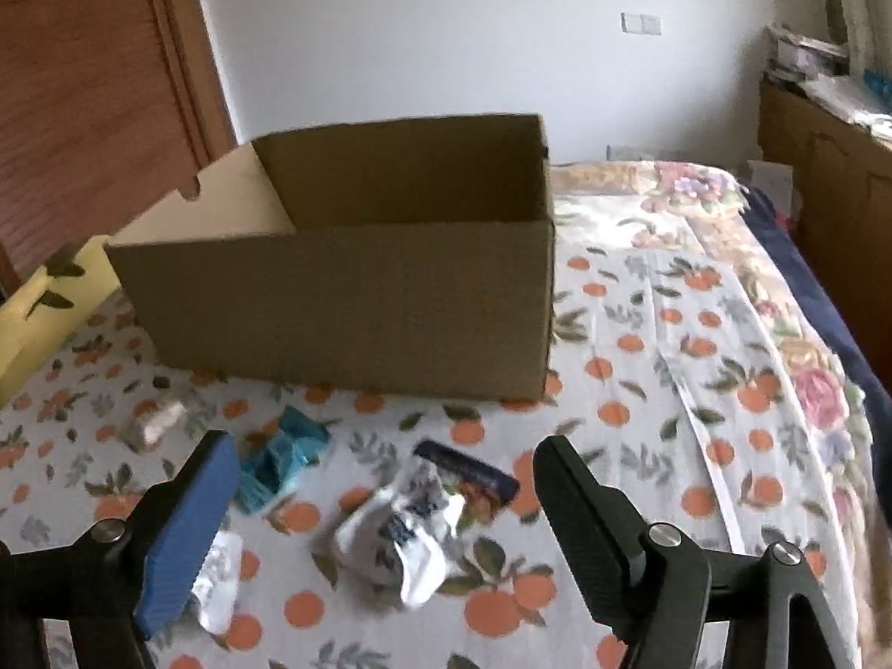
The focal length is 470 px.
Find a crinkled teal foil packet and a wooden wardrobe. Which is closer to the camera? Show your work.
Crinkled teal foil packet: pixel (280, 457), depth ~ 25.7 cm
Wooden wardrobe: pixel (22, 77), depth ~ 61.0 cm
Depths: 25.7 < 61.0
Closer: crinkled teal foil packet
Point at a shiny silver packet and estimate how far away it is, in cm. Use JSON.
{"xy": [216, 575], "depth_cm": 20.3}
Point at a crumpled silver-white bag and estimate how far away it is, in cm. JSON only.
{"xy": [398, 531], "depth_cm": 20.4}
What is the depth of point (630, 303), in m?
0.335
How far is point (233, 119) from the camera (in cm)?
213.8
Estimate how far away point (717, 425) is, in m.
0.227
